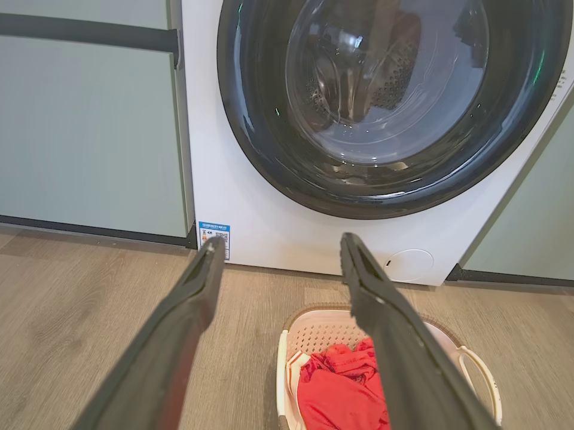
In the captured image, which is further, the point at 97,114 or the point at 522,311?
the point at 522,311

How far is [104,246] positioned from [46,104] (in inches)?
14.48

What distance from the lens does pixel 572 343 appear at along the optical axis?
2.187 ft

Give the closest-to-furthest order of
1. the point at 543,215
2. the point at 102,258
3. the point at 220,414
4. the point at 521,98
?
the point at 521,98 → the point at 220,414 → the point at 543,215 → the point at 102,258

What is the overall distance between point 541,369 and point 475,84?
2.036 feet

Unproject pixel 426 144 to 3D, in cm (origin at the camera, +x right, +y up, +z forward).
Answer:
(23.2, 11.7, 48.1)

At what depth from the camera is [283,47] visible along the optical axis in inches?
16.19

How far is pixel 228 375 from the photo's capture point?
52.5cm

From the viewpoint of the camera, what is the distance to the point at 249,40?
384 millimetres

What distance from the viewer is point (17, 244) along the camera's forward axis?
70.0 cm

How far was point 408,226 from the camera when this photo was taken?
0.597 meters

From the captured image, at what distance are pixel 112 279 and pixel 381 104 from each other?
661mm

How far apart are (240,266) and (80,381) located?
1.212 feet

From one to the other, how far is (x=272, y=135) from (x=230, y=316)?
0.382 m

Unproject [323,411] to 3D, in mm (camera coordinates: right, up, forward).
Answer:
(55, -292, 438)

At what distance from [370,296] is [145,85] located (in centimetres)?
49.9

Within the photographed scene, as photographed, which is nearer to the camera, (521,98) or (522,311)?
(521,98)

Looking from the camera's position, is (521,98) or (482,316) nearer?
(521,98)

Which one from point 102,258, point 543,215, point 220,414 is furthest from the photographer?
point 102,258

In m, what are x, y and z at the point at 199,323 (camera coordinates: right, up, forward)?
(-0.023, -0.029, 0.079)

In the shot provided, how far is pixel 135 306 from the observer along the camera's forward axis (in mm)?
611

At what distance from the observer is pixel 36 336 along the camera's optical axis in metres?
0.536

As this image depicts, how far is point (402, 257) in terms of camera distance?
25.88 inches
